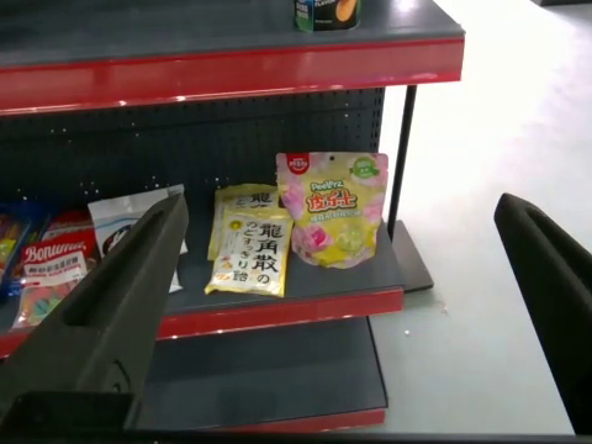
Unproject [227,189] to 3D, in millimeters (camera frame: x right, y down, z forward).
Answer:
(-141, -68, 855)

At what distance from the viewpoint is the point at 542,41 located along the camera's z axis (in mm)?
2543

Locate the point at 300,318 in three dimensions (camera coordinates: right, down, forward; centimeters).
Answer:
(0.9, 16.6, 69.6)

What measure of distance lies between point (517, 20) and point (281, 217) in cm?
296.0

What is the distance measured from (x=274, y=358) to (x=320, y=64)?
0.874 m

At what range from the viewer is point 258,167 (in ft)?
2.839

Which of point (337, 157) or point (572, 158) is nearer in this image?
point (337, 157)

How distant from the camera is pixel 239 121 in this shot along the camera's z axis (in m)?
0.789

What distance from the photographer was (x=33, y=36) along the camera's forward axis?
41.1 cm

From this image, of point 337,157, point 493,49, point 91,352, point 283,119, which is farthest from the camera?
point 493,49

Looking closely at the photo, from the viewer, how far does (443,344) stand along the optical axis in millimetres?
1180

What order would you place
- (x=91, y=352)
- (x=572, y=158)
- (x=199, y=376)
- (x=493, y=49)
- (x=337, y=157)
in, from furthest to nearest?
(x=493, y=49), (x=572, y=158), (x=199, y=376), (x=337, y=157), (x=91, y=352)

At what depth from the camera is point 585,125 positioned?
6.349ft

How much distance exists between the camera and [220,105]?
75.9 centimetres

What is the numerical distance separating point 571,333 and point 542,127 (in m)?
2.214

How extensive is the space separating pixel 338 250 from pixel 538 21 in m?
3.020

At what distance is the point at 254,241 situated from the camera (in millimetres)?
744

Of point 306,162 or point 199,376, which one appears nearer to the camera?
point 306,162

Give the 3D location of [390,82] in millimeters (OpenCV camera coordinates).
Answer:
(93, -136, 392)

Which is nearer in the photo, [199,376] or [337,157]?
[337,157]

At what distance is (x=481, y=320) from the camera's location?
1.231 meters

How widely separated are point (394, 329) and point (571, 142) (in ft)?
4.484

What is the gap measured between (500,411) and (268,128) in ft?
3.070
